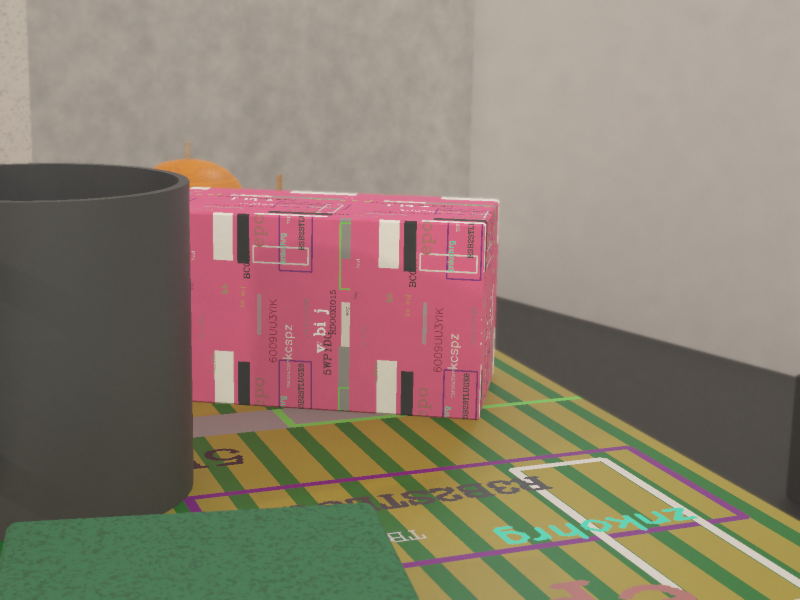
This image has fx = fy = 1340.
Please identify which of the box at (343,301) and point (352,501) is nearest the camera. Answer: point (352,501)
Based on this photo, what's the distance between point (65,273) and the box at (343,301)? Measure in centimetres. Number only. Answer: 14.8
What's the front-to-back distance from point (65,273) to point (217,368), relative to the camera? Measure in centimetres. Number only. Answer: 14.3
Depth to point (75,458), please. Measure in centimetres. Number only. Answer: 37.9
